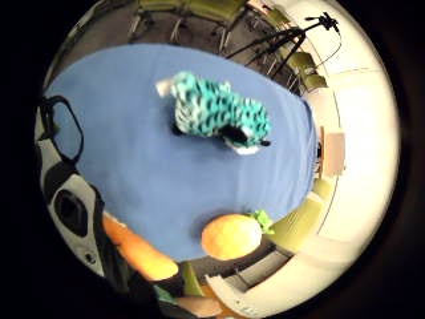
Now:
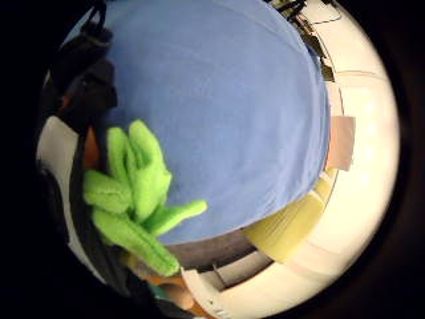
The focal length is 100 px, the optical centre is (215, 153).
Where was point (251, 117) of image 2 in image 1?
[271, 204]
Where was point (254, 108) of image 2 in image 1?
[271, 202]
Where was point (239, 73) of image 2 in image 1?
[269, 196]
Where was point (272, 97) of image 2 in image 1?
[277, 194]
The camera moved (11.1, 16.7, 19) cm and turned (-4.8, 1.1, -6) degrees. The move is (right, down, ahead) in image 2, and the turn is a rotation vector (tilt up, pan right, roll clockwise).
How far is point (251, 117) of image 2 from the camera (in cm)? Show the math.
Same point in image 1: (271, 204)
Lens distortion: too large to triangulate
Depth ≈ 6.8 cm
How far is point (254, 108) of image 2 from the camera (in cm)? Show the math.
Same point in image 1: (271, 202)
Lens distortion: too large to triangulate
Depth ≈ 6.8 cm
